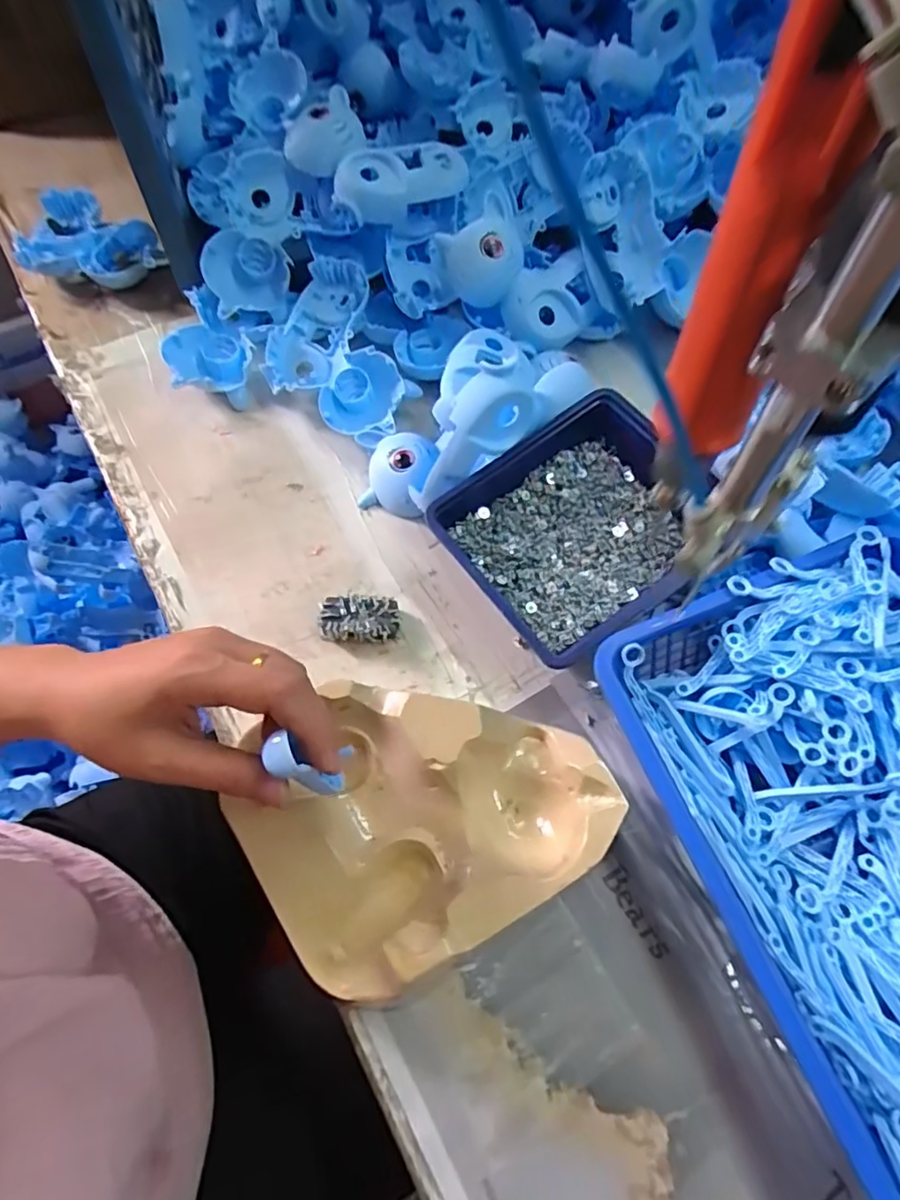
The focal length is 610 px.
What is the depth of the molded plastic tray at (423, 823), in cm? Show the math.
Edge pixels: (280, 926), (584, 739)
Real span ~ 20.2 cm
Apparent span = sqrt((584 - 280)**2 + (926 - 739)**2) = 357 px
Depth = focal length * real span / apparent span = 610 * 20.2 / 357 = 34.5 cm
